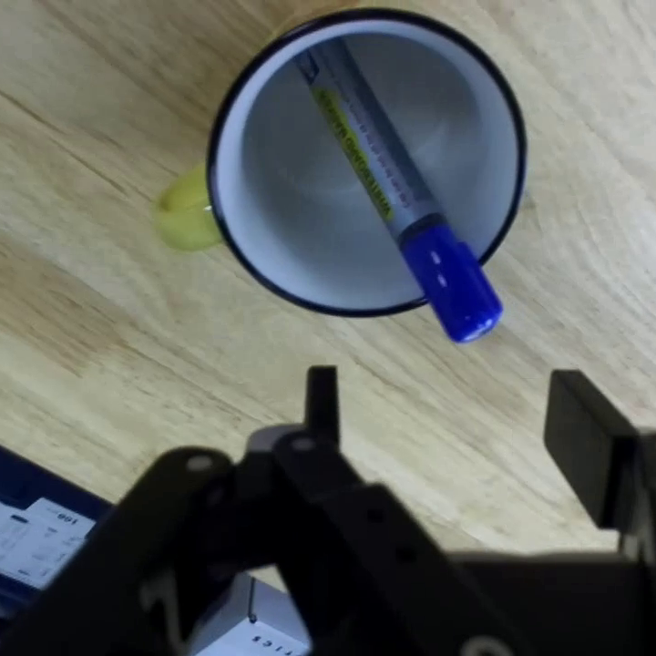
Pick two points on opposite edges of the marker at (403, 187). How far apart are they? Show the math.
Real size ≈ 1.7 cm
Edges: (373, 204), (421, 177)
Size in pixels = sqrt((421 - 373)^2 + (204 - 177)^2) = 55 px
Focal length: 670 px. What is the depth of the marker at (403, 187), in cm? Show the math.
Distance from the camera = focal length * real size / size in pixels = 670 * 1.7 / 55 = 20.7 cm
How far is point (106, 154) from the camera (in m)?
0.284
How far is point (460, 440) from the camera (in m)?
0.378
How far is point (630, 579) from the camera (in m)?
0.092
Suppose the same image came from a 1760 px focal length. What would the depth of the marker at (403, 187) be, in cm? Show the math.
Distance from the camera = focal length * real size / size in pixels = 1760 * 1.7 / 55 = 54.4 cm
